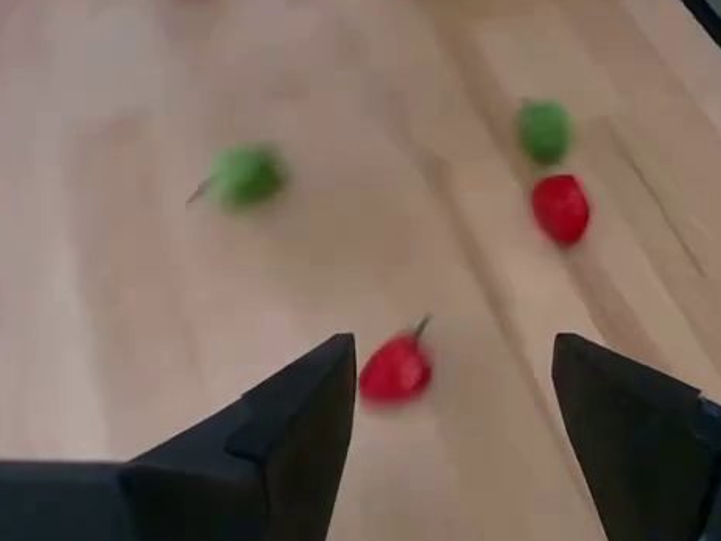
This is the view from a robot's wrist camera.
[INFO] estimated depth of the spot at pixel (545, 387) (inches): 9.3
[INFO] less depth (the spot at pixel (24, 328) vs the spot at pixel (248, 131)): spot at pixel (24, 328)
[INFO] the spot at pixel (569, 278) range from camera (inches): 10.2
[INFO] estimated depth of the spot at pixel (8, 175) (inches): 11.6
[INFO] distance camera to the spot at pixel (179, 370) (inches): 9.7
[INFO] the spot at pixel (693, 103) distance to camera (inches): 12.0
